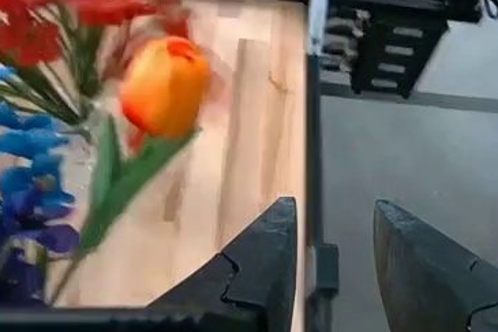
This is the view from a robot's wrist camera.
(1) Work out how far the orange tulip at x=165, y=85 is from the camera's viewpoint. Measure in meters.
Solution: About 0.179 meters.
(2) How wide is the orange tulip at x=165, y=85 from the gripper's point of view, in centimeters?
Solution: Around 3.2 centimeters, I'd say.
